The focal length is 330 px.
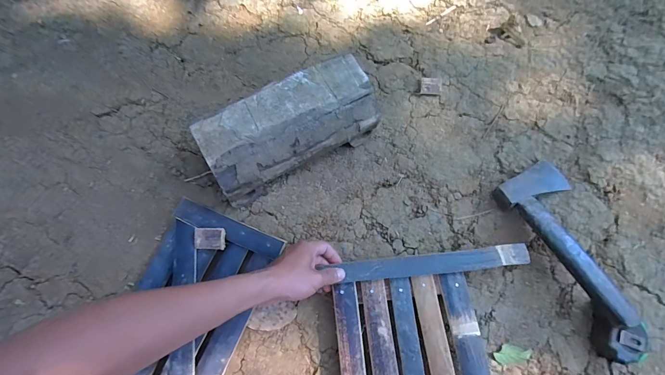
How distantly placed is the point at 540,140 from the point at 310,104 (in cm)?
43.8

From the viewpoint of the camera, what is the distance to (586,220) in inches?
22.02

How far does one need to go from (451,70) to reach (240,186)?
18.77 inches

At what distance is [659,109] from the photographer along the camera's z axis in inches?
24.62

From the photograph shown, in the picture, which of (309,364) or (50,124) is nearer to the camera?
(309,364)

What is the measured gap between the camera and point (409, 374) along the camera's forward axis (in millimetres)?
457

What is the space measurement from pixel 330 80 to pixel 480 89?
0.330 metres

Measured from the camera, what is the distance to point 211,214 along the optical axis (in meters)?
0.541

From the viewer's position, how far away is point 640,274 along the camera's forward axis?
1.758 feet

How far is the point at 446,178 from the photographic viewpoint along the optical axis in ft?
1.928

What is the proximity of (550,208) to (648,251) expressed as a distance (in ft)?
0.554

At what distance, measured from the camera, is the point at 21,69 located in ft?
2.192

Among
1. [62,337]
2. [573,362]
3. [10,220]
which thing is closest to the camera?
[62,337]

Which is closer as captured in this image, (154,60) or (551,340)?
(551,340)

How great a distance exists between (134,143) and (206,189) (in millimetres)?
172

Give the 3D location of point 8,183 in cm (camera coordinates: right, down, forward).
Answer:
(-58.5, -0.7, 59.5)

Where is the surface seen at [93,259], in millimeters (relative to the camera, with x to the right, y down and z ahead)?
(-403, 121, 554)

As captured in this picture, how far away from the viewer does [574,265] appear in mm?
485

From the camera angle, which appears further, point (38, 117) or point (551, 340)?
point (38, 117)

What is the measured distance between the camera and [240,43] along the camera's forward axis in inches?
27.19

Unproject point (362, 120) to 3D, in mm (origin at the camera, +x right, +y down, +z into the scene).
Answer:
(50, -110, 546)

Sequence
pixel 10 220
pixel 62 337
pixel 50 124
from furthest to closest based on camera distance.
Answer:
pixel 50 124 > pixel 10 220 > pixel 62 337

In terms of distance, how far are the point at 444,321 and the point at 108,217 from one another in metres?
0.589
